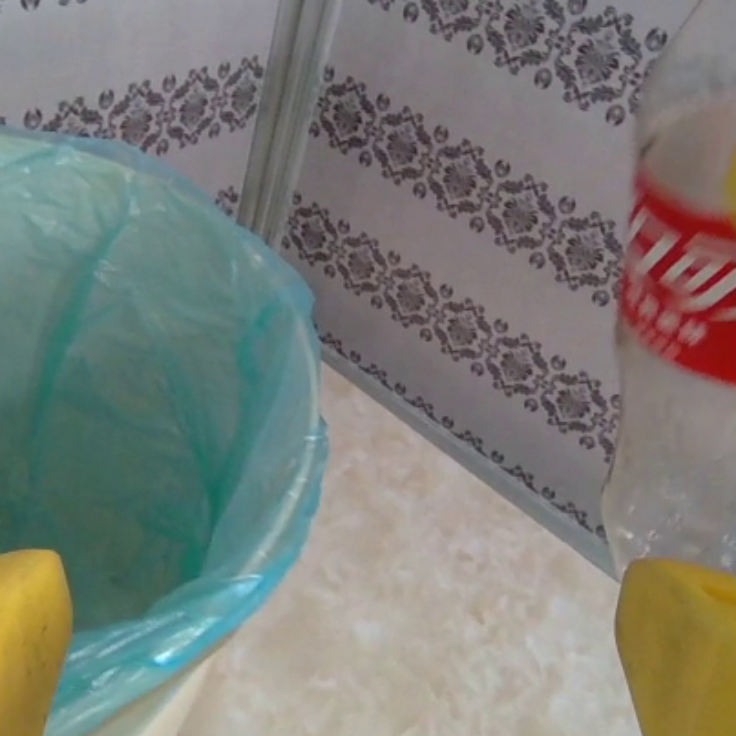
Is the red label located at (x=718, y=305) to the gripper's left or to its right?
right

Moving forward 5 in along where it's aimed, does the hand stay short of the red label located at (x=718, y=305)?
no

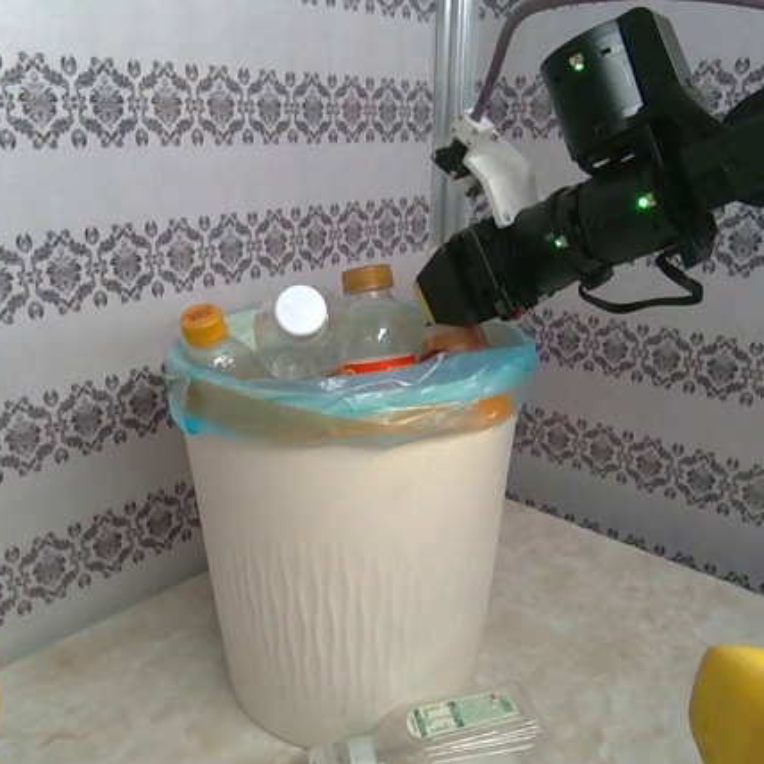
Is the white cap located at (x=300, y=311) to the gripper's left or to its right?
left

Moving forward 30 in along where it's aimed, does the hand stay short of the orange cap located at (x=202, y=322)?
no

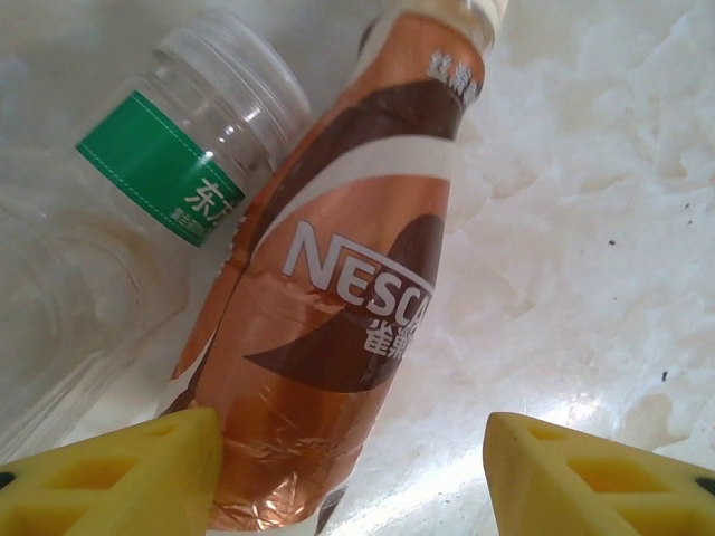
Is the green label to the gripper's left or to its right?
left

